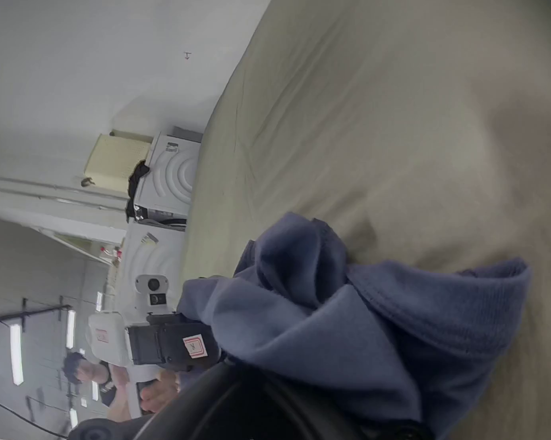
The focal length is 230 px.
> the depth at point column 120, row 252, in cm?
110.2 centimeters.
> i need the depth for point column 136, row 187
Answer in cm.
121.5 centimeters.
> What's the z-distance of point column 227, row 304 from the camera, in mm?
84 millimeters.
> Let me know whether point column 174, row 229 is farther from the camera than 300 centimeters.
Nope.
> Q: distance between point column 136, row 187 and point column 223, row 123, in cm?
90.7 centimeters.
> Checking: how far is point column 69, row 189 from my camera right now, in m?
1.588 meters.
